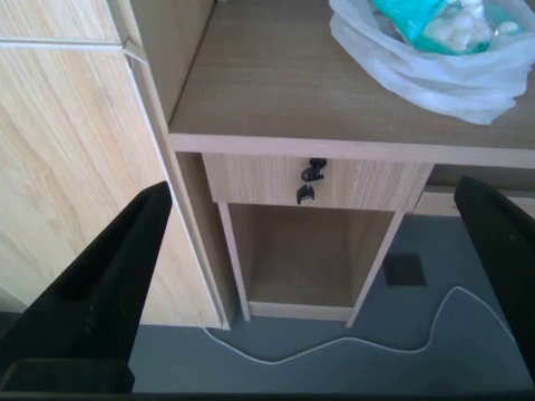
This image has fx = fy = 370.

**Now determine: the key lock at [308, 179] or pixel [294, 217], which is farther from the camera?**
Pixel [294, 217]

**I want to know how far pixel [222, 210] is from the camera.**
23.0 in

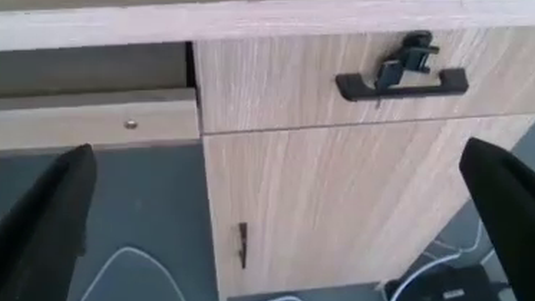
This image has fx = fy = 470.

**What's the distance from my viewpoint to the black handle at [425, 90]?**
15.2 in

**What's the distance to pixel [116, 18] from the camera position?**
11.5 in

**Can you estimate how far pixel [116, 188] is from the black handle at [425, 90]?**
32.5 in

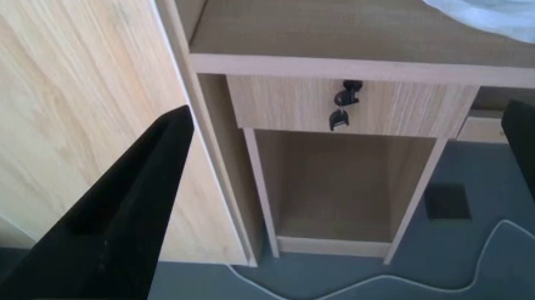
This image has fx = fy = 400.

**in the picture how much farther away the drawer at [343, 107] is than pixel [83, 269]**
15.9 in

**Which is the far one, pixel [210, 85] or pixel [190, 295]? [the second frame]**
Pixel [190, 295]

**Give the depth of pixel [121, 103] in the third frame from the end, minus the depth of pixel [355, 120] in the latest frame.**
-4.6 in

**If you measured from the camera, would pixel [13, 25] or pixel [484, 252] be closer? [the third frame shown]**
Pixel [13, 25]

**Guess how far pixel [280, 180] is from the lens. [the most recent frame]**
36.5 in

